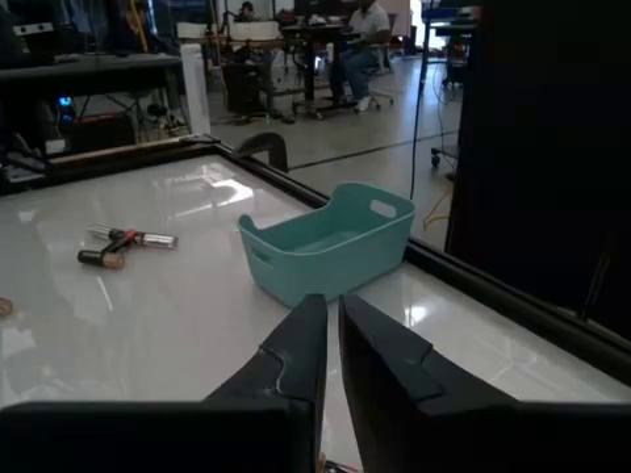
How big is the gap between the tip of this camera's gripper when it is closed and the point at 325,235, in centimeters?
34.8

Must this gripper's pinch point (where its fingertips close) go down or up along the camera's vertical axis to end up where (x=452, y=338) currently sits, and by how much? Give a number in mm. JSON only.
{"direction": "down", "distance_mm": 56}

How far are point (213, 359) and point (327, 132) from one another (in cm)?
418.7

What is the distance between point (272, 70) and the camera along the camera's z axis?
16.263ft

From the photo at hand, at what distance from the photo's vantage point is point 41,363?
0.29 meters

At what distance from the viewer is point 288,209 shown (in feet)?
1.78

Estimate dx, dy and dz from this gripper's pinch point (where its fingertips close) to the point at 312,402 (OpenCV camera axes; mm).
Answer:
(-4, 3, -52)

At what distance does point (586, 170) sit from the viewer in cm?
134.8

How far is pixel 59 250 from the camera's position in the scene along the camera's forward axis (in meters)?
0.45

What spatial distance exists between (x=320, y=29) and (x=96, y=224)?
15.230ft

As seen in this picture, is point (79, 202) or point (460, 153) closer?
point (79, 202)

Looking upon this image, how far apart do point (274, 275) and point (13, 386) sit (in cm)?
20.1

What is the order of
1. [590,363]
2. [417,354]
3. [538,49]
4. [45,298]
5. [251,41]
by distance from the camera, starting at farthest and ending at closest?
[251,41] → [538,49] → [45,298] → [590,363] → [417,354]

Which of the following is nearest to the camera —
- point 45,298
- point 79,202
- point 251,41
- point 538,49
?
point 45,298

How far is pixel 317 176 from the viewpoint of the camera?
124.41 inches

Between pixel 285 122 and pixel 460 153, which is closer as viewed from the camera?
pixel 460 153

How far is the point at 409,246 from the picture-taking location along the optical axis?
0.43m

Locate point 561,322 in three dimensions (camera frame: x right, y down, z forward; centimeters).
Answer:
(17.9, 6.3, 32.0)

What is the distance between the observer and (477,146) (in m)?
1.53

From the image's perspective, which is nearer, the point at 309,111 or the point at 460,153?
the point at 460,153

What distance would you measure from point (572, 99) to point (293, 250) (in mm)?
1244

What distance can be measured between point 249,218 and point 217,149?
0.42m

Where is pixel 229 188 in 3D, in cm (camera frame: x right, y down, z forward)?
(-12.5, -6.9, 60.8)

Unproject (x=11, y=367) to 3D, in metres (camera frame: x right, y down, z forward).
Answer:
(-0.222, 0.095, 0.292)

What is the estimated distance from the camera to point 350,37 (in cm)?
461.3

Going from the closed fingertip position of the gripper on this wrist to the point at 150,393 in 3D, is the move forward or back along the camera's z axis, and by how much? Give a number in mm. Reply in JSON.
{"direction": "forward", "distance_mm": 163}

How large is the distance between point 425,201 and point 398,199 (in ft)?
7.94
